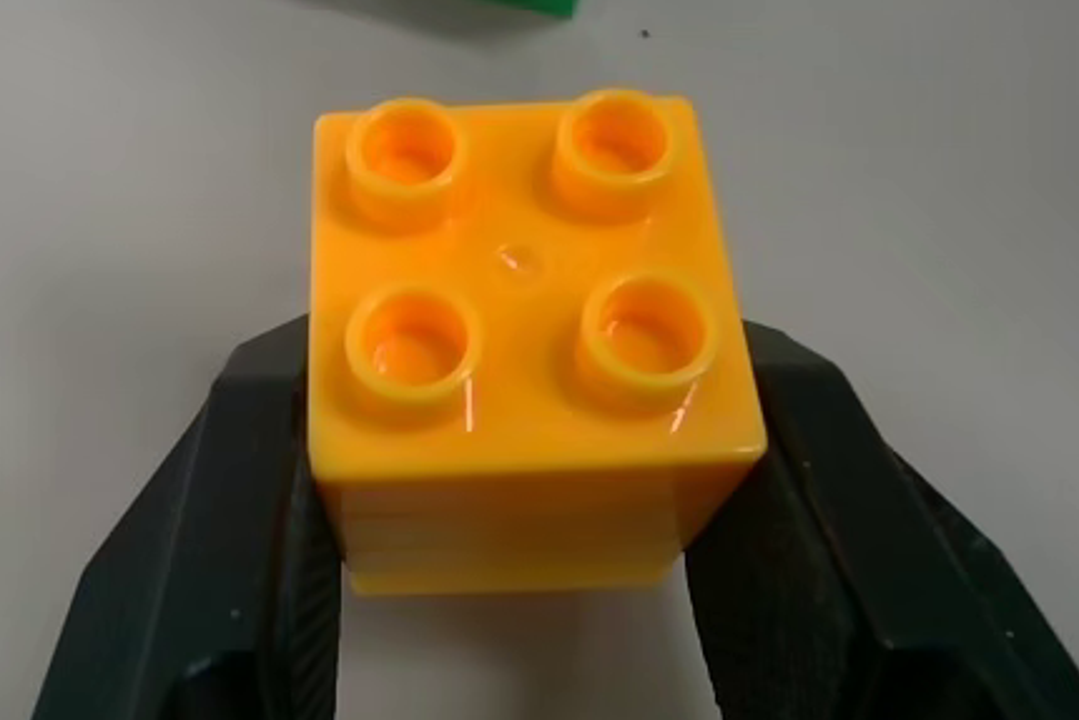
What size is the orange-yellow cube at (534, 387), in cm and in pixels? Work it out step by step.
True size ≈ 4.5 cm
Edges: (520, 105), (544, 589)
Size in the image = √((544 − 520)² + (589 − 105)²) = 485 px
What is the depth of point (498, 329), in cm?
7.5
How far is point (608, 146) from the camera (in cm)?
8.3
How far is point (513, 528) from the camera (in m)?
0.080
